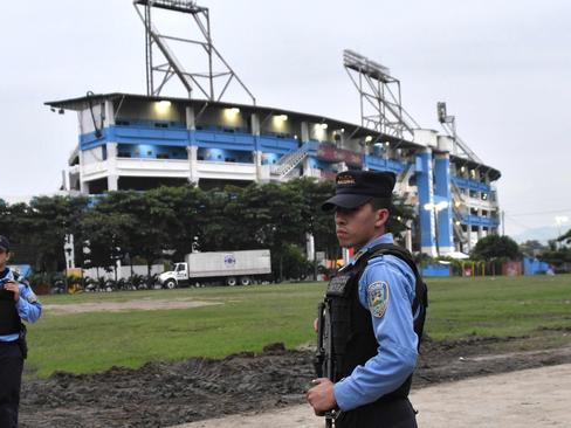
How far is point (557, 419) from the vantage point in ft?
23.6

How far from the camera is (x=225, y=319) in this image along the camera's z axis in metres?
21.5

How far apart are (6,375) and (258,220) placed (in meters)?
58.9

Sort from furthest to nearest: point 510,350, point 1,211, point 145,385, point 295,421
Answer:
point 1,211
point 510,350
point 145,385
point 295,421

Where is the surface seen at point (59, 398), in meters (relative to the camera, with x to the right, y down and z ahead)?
(-2.89, 2.36, 9.46)

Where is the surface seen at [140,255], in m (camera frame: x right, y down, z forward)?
(-11.89, 3.42, 61.25)

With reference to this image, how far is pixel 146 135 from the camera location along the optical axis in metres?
74.9

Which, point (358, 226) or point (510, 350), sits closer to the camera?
point (358, 226)

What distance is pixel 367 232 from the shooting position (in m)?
3.05

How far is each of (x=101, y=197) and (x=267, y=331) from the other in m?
48.5

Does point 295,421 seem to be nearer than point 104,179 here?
Yes

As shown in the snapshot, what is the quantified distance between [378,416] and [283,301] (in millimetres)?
27918

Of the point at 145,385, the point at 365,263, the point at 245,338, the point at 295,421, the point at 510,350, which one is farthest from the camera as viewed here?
the point at 245,338

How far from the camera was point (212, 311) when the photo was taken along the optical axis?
83.0 ft

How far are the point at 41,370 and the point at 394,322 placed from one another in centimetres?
1093

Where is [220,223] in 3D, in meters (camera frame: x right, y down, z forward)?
(-5.59, 0.85, 64.30)

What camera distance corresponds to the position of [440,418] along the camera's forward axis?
756 centimetres

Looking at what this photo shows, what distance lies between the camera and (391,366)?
2743mm

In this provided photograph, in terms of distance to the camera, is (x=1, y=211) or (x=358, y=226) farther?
(x=1, y=211)

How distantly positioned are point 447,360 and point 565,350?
240 cm

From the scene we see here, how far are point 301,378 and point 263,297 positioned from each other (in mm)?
23751

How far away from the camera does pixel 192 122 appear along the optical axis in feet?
259

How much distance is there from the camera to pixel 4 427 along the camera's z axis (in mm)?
5721
